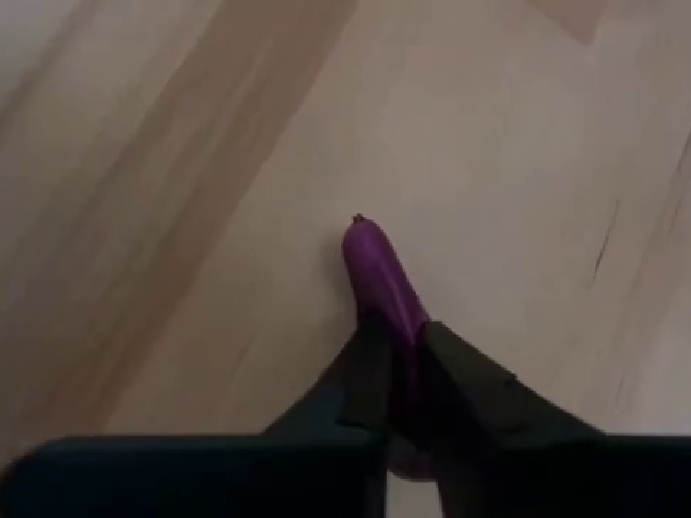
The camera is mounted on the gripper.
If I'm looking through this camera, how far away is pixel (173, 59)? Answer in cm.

10.4 cm, roughly.

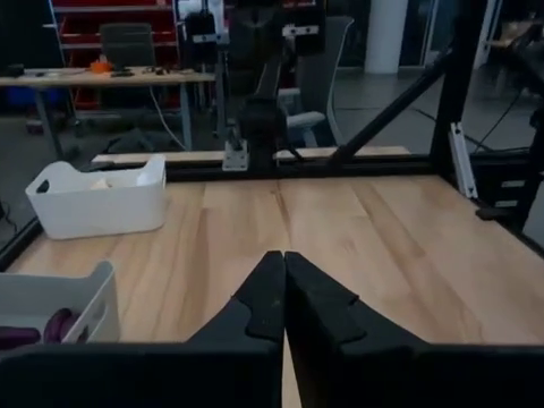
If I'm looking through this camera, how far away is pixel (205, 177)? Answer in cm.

73.3 cm, roughly.

